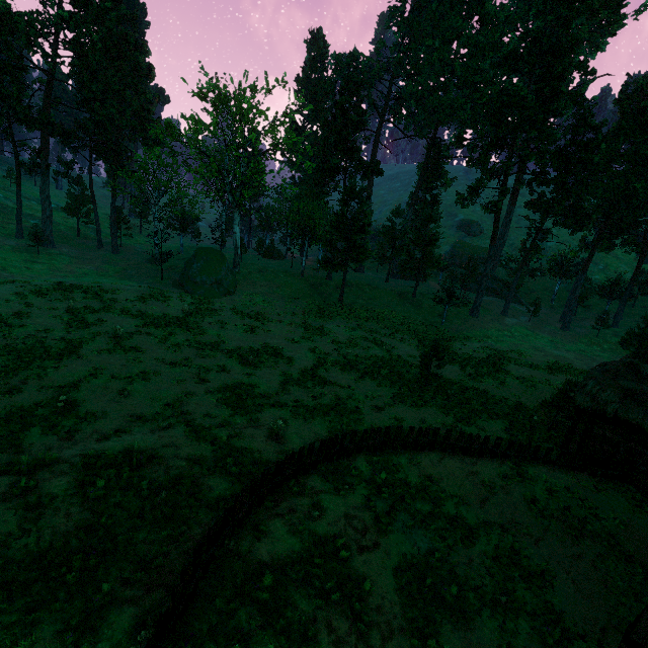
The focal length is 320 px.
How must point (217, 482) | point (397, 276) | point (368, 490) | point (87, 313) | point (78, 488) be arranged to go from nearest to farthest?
point (78, 488)
point (217, 482)
point (368, 490)
point (87, 313)
point (397, 276)

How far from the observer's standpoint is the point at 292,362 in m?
23.0

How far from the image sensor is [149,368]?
733 inches

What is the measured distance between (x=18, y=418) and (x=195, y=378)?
752 centimetres

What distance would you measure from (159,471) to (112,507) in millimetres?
1690

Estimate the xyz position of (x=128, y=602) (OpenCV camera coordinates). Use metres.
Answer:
(-4.04, 5.75, 6.68)

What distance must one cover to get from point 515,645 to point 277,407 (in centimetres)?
1192

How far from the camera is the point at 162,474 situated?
998 cm

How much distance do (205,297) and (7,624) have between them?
32257 millimetres

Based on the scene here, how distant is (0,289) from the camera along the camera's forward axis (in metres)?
26.0

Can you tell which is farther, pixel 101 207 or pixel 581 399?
pixel 101 207

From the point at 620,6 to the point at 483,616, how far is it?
6164 centimetres

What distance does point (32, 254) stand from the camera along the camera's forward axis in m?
38.2

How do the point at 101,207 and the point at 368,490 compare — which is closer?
the point at 368,490

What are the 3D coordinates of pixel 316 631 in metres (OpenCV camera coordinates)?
(-0.18, 7.29, 7.69)

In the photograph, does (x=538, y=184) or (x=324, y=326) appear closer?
(x=324, y=326)

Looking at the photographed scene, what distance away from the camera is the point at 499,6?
45.5 meters

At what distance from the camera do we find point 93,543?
755 centimetres

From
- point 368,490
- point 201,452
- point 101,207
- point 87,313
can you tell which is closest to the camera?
point 201,452

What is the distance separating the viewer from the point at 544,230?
42.3 m

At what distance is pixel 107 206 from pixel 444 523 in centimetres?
9166

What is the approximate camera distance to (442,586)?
10477mm

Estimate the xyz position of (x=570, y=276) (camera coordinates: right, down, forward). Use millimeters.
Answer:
(40449, -7724, 53156)
